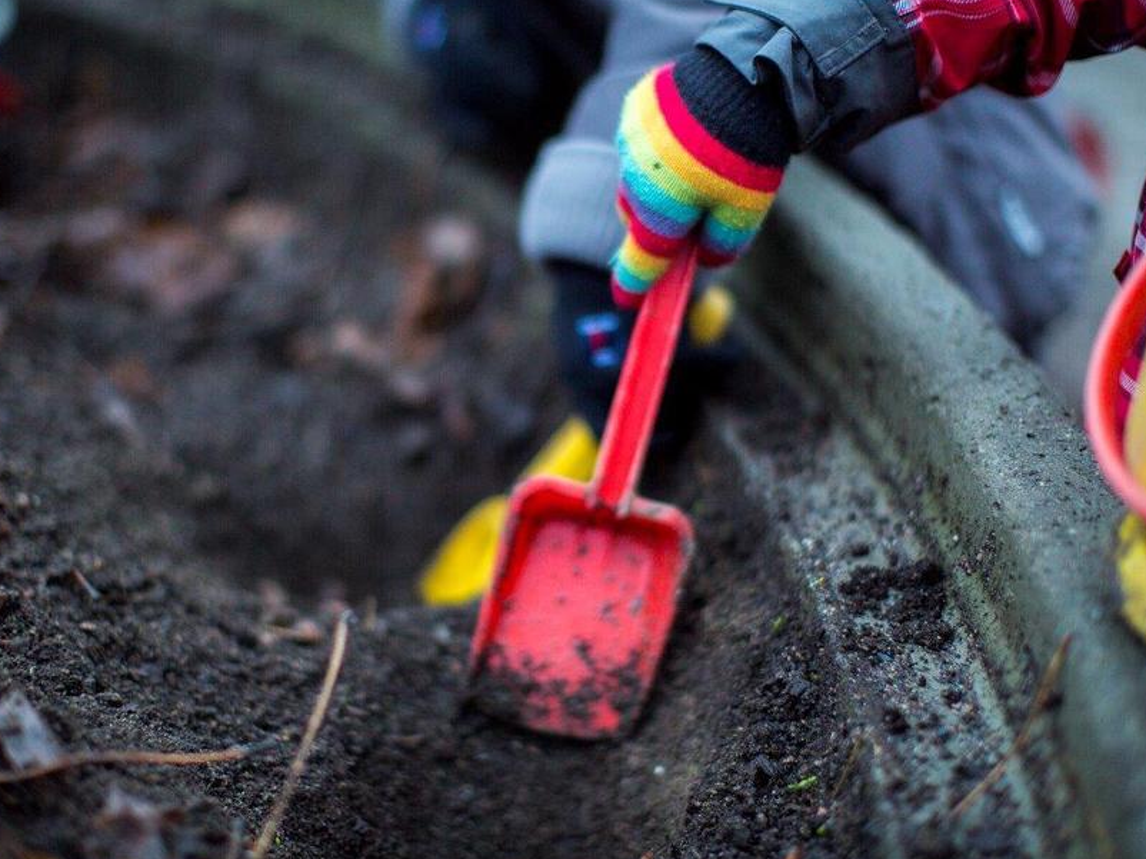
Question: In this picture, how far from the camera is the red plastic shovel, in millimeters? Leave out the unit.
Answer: 760

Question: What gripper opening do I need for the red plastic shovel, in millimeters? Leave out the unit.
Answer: 78

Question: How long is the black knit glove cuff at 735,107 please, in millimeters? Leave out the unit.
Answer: 56

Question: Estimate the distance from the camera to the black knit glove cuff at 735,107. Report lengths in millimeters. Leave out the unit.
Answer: 657

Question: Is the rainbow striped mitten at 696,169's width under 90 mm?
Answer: Yes.

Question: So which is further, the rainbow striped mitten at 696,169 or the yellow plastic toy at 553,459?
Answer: yellow plastic toy

